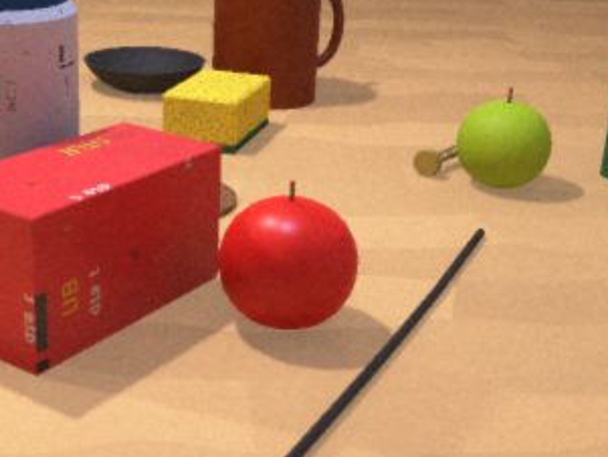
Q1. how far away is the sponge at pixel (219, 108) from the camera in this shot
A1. 73.9 cm

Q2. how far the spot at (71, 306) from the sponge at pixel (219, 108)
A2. 31.3 cm

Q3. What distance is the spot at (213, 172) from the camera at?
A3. 52.3 cm

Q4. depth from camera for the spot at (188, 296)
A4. 52.8 cm

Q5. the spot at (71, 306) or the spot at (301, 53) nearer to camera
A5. the spot at (71, 306)

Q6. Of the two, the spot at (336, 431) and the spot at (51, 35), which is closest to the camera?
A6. the spot at (336, 431)

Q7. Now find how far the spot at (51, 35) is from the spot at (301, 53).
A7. 37.1 cm

